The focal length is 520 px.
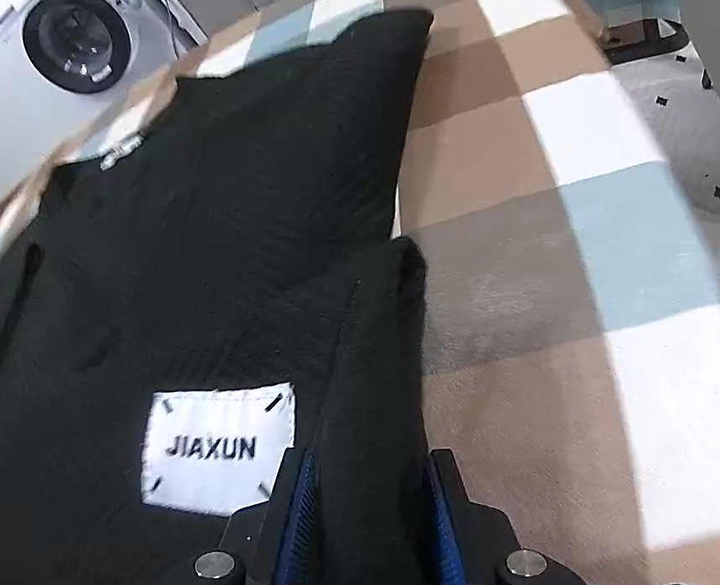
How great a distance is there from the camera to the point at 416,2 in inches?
13.18

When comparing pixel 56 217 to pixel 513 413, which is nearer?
pixel 513 413

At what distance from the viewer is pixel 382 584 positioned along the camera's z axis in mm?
93

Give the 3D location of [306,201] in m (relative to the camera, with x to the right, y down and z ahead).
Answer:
(-0.023, -0.039, 0.217)

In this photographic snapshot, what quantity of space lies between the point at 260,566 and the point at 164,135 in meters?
0.362

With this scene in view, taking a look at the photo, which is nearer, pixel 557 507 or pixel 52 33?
pixel 557 507

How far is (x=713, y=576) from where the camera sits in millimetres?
93

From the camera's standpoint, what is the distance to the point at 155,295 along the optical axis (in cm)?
24.0

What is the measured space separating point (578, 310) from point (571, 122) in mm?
95

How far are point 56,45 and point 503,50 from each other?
234.8cm

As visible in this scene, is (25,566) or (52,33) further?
(52,33)

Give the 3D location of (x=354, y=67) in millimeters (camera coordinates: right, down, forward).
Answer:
(-3, -121, 257)

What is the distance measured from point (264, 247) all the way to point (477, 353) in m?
0.101

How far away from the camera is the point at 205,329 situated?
0.198m

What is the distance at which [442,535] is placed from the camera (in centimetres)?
8.4

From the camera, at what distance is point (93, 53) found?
1.877 m

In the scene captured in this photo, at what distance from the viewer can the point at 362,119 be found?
23.4 cm
